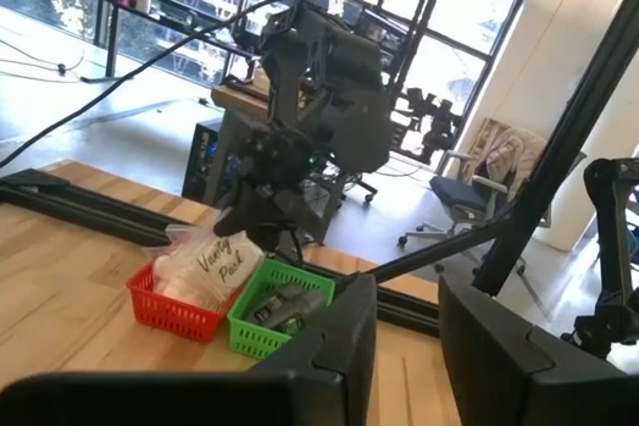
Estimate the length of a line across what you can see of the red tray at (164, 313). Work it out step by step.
Actual span: about 10.9 cm
Opposite edges: (128, 288), (224, 317)
Span in the image = sqrt((224 - 128)^2 + (317 - 288)^2) = 100 px
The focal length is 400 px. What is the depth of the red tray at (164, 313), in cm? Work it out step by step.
Depth = focal length * actual span / span in the image = 400 * 10.9 / 100 = 43.6 cm
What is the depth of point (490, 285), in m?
0.63
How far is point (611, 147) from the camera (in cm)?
393.8
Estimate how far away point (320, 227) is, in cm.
41.6
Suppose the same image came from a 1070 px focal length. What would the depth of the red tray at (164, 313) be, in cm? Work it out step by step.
Depth = focal length * actual span / span in the image = 1070 * 10.9 / 100 = 116.6 cm
